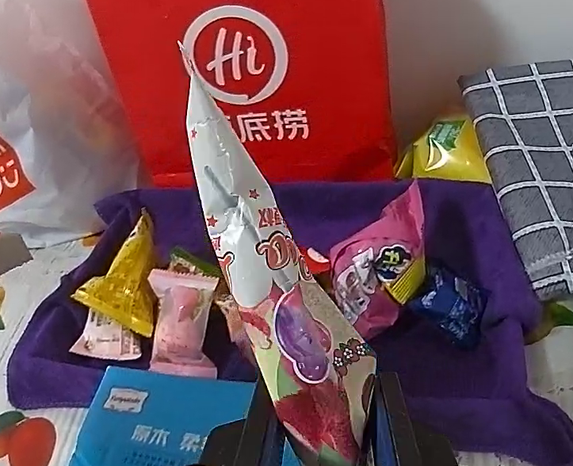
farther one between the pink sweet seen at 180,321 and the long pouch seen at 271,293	the pink sweet
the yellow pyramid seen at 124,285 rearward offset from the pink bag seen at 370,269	4.5 cm
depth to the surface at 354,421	9.6 cm
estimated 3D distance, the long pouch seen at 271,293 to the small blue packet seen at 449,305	22.3 cm
